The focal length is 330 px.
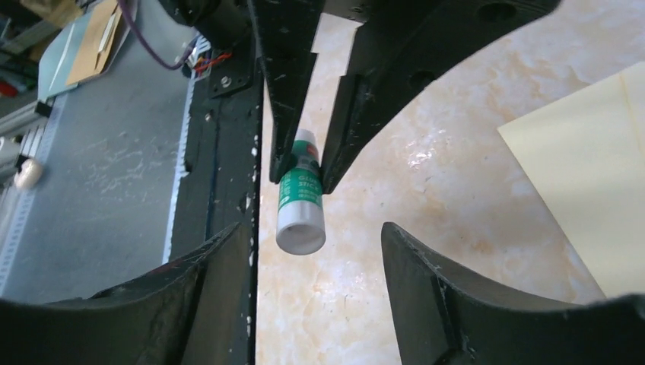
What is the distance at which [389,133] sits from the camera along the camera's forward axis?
12.65 inches

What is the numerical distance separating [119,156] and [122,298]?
1.690ft

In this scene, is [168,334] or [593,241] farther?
[593,241]

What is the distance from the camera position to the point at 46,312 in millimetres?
41

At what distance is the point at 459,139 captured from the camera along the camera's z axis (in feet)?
0.949

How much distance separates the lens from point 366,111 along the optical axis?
0.370 ft

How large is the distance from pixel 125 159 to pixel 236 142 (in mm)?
208

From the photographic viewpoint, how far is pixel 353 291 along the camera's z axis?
11.17 inches

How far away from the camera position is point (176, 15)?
400 millimetres

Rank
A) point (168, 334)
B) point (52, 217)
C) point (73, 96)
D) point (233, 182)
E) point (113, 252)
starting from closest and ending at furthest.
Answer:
1. point (168, 334)
2. point (233, 182)
3. point (113, 252)
4. point (52, 217)
5. point (73, 96)

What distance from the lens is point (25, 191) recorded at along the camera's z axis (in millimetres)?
591

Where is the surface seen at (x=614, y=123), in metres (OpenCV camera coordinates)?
(0.217, -0.046, 0.242)

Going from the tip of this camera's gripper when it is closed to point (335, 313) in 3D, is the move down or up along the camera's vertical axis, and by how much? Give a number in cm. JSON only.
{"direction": "down", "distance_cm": 9.1}

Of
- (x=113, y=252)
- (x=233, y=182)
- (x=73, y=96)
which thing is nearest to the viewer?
(x=233, y=182)

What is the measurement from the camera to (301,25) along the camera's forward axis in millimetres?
85

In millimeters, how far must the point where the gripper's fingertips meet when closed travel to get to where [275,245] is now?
194

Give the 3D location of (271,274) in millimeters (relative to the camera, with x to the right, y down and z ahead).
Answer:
(-50, 89, 324)

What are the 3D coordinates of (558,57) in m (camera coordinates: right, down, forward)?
(0.201, -0.109, 0.277)

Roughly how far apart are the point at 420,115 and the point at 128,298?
294 millimetres

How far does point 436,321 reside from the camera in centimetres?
8.4

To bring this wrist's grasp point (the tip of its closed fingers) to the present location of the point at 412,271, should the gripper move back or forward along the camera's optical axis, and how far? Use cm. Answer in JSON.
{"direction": "back", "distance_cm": 4.5}

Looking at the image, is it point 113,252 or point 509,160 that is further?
point 113,252

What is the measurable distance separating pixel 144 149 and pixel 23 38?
124.46 inches

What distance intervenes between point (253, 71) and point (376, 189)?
24.9 cm

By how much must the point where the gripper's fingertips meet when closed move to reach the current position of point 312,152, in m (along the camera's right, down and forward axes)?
(-0.001, -0.036, 0.012)

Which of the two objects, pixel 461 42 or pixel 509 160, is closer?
pixel 461 42

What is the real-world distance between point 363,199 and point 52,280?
1.533 feet
